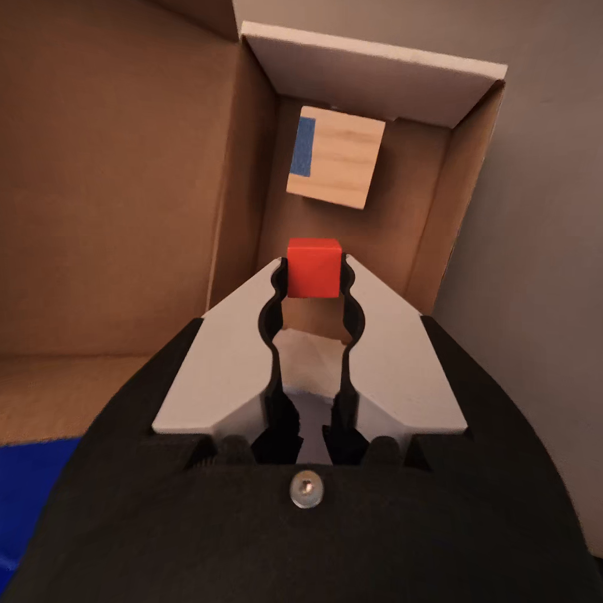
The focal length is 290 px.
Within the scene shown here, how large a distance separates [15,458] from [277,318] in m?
0.219

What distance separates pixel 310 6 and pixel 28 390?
0.728 feet

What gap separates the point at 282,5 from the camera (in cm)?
15.1

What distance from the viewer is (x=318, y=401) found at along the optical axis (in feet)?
0.709

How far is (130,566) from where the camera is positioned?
46 millimetres

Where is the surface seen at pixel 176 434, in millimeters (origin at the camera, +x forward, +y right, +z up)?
(66, -26, -28)

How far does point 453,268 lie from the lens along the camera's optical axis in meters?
0.173

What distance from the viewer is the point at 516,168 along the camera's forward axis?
0.151 meters

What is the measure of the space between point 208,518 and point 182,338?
51 millimetres

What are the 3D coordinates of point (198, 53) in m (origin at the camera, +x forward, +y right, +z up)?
(0.112, -0.040, 0.098)

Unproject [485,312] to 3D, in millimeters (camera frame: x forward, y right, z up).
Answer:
(176, 115, -6)

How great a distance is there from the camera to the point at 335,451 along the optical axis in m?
0.211

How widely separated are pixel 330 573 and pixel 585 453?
241mm

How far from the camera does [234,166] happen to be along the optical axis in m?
0.137

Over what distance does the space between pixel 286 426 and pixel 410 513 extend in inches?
7.09

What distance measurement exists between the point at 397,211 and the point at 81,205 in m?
0.153

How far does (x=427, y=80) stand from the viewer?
0.111 metres

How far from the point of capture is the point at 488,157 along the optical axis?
153 millimetres
